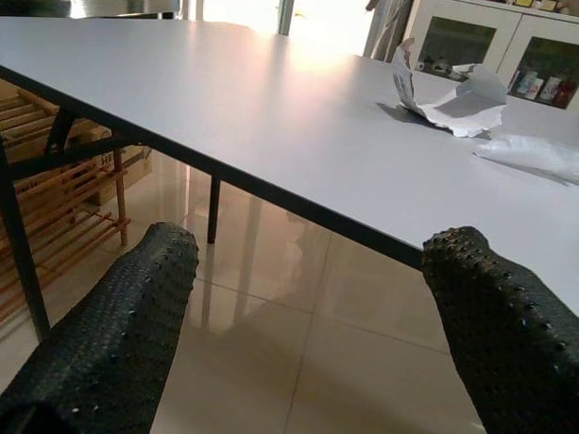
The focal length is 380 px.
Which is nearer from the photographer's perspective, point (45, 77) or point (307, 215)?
point (307, 215)

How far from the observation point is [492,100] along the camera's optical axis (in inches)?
18.50

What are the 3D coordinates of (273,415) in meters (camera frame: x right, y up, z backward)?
(-0.036, -0.441, -0.845)

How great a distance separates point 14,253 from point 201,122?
58.5 centimetres

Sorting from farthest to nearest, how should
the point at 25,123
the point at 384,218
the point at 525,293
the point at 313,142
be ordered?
the point at 25,123 > the point at 313,142 > the point at 384,218 > the point at 525,293

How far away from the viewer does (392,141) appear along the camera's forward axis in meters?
0.40

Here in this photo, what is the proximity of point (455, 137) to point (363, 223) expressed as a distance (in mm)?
257

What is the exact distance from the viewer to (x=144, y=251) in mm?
79

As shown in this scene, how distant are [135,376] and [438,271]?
0.07 meters

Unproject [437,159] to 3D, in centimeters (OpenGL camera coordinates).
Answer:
(14.7, 5.7, -37.6)

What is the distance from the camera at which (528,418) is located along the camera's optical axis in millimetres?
63

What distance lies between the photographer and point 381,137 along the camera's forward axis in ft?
1.33

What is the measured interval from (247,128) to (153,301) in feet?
1.02

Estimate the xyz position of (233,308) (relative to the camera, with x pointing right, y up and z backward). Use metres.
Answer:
(-0.160, -0.261, -1.092)

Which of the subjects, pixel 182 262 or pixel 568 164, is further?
pixel 568 164

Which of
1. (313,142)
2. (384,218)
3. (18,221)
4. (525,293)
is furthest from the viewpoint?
(18,221)

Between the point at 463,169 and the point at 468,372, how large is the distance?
0.33 metres

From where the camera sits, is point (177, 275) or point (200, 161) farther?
point (200, 161)

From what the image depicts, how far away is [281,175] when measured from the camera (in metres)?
0.29

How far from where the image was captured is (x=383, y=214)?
0.27 metres

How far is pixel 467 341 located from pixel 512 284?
0.02m

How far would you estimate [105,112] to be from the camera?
0.34m

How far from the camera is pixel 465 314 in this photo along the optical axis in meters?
0.08
